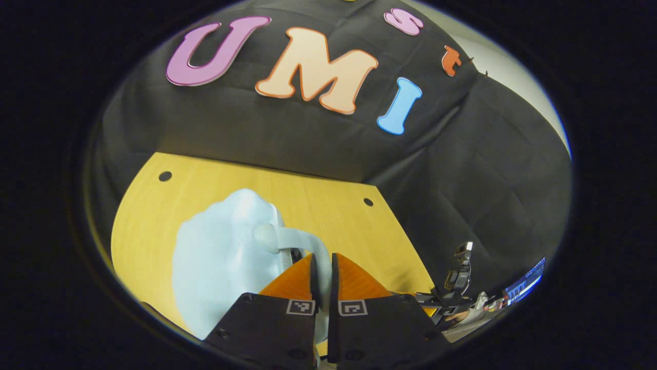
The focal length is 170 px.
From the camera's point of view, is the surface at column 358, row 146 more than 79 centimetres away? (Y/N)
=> N.
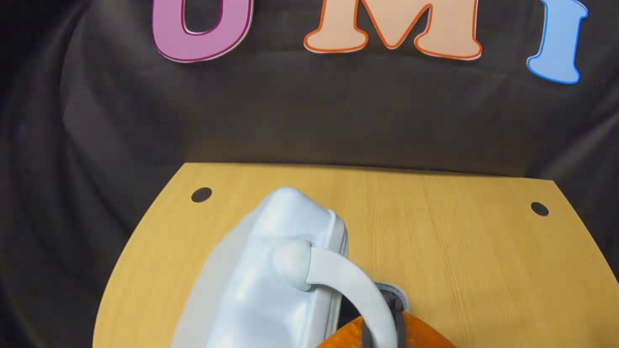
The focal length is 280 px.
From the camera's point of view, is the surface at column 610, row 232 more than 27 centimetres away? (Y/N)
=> Y.
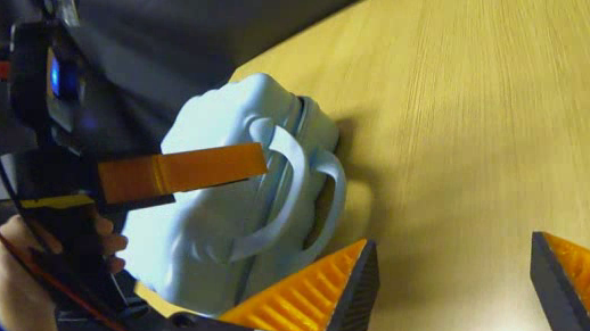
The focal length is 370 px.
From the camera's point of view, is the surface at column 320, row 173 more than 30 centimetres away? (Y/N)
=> Y.
